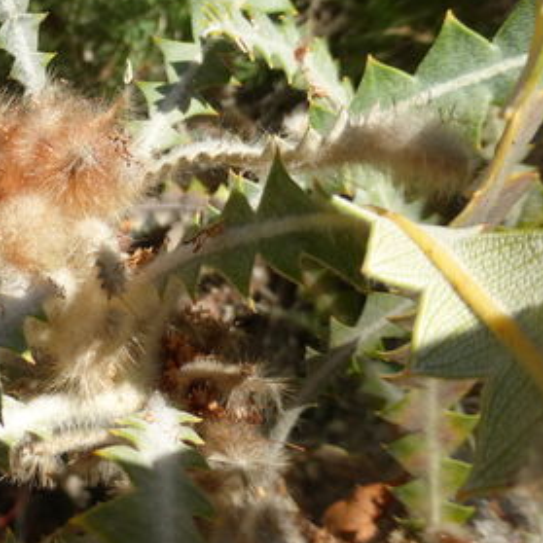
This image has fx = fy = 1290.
Measured in 3D, the distance from the woolly flower cone at pixel 47,180 to the serrated leaf at pixel 431,448 is 137 mm.
Measured from the camera, the woolly flower cone is 376 mm away.
The serrated leaf at pixel 431,448 appears at a camera distance of 380 mm.
In this photo, of the spot at pixel 399,257 and the spot at pixel 339,148, the one closer to the camera is the spot at pixel 399,257.
From the viewpoint of this photo, the spot at pixel 222,341 is 410 mm away.
The range from the camera to the spot at pixel 503,312 is 287 mm.
